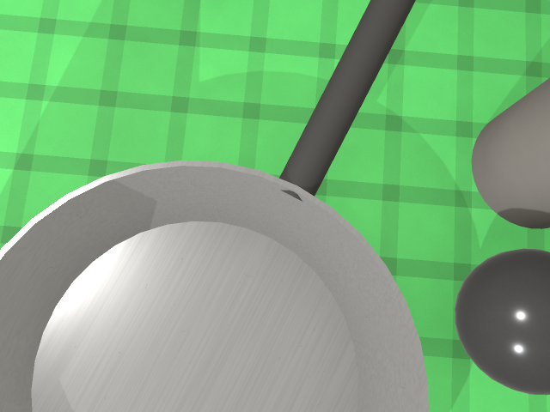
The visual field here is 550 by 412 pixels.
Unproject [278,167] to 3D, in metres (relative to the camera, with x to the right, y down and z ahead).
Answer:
(0.002, -0.024, 0.304)

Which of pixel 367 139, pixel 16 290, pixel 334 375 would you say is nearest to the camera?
pixel 16 290

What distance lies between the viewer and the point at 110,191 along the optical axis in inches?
10.21

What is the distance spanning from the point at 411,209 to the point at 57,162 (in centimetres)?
22.2

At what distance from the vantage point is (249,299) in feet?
0.937

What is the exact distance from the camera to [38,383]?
0.274 metres

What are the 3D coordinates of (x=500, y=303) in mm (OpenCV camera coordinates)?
(108, 47, 233)

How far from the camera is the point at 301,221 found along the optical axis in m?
0.270

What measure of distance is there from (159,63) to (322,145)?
0.425ft

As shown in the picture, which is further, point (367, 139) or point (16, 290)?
point (367, 139)

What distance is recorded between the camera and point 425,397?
24.0 cm

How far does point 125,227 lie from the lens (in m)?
0.282

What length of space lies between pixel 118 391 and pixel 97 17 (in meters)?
0.234

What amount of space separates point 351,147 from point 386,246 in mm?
66

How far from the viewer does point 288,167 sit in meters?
0.261

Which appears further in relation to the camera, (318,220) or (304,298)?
(304,298)

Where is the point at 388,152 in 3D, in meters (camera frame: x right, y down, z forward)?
(0.072, -0.034, 0.308)

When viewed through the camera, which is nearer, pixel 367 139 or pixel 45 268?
pixel 45 268

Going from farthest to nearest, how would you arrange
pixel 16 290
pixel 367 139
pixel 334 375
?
pixel 367 139 > pixel 334 375 > pixel 16 290

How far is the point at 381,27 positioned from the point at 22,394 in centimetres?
27.9

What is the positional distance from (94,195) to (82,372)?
0.103 m

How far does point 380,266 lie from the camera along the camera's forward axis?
250 millimetres

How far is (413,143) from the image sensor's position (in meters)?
0.309
